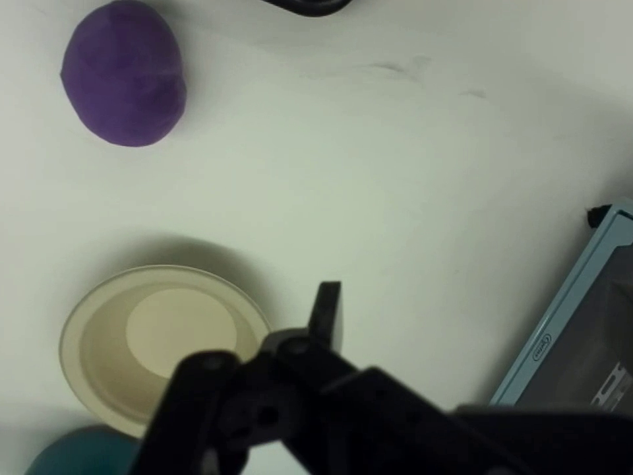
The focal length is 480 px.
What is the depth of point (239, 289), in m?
0.366
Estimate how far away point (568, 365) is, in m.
0.464
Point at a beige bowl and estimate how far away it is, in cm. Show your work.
Pixel: (166, 312)
Edge pixels: (75, 392), (229, 283)
Size in the image = sqrt((229 - 75)**2 + (392 - 283)**2) = 189 px
True size ~ 15.2 cm
Distance from the camera = focal length * true size / size in the image = 480 * 15.2 / 189 = 38.6 cm
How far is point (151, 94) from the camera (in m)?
0.291
